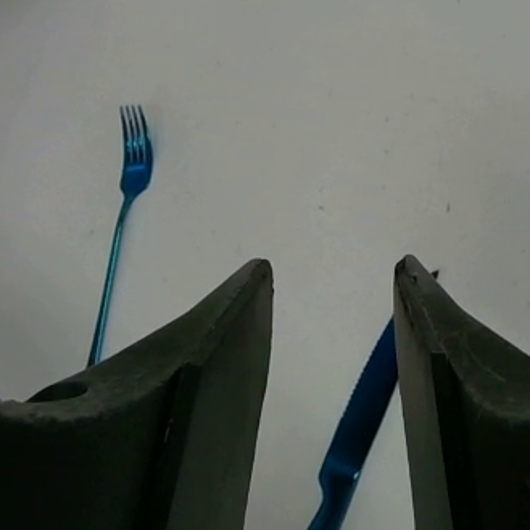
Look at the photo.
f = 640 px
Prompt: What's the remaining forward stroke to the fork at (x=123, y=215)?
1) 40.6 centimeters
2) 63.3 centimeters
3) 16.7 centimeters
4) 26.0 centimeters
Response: 3

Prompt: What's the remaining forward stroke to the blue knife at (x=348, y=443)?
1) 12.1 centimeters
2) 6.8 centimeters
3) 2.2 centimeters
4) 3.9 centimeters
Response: 3

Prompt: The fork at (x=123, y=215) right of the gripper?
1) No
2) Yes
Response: 1

